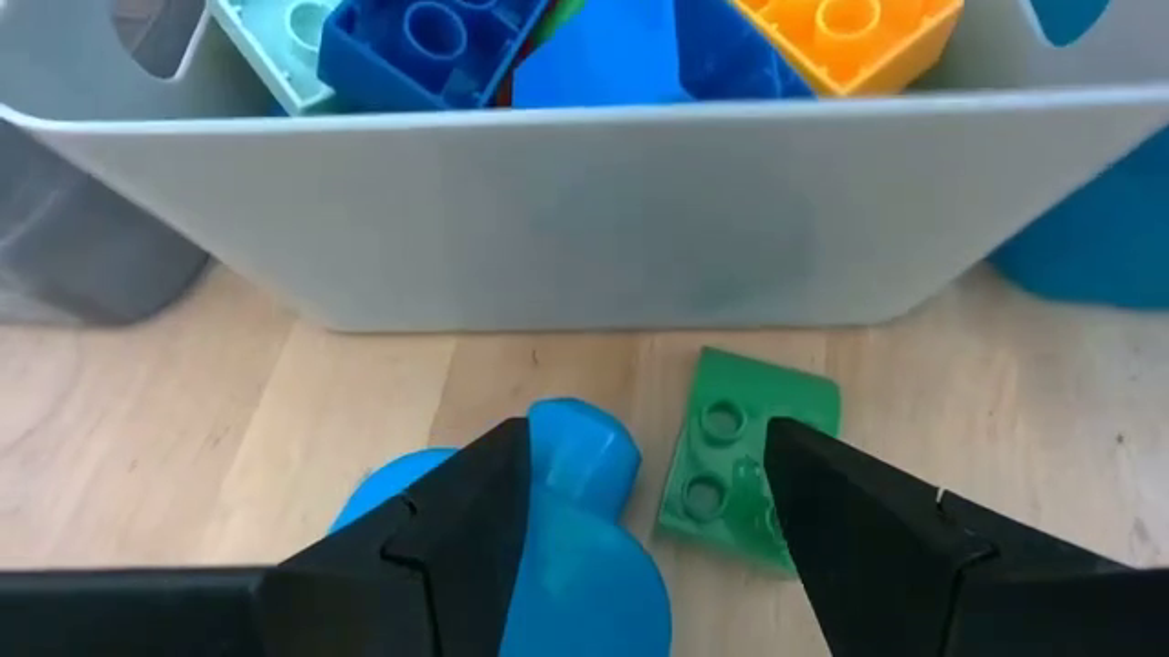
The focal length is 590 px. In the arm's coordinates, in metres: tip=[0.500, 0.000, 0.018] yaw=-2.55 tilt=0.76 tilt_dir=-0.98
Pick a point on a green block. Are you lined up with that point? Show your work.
Green block: pixel (742, 464)
Going straight down, the gripper lands at: (638, 455)
Error right in the picture ≈ 0.021 m
Error up in the picture ≈ -0.003 m
Picture right, in the arm's axes = (cos(yaw), sin(yaw)) = (cos(-2.55), sin(-2.55)) = (-0.830, -0.558)
Picture up, in the arm's axes = (-sin(yaw), cos(yaw)) = (0.558, -0.830)
Move = error right · picture right + error up · picture up = 0.021 · (-0.830, -0.558) + (-0.003) · (0.558, -0.830) = (-0.019, -0.009) m
New position = tip + move = (0.500, 0.000) + (-0.019, -0.009) = (0.481, -0.009) m
Length of the move = √((-0.019)² + (-0.009)²) = 0.021 m
Lined up (within 0.02 m)? 0.021 ≥ 0.02, so no
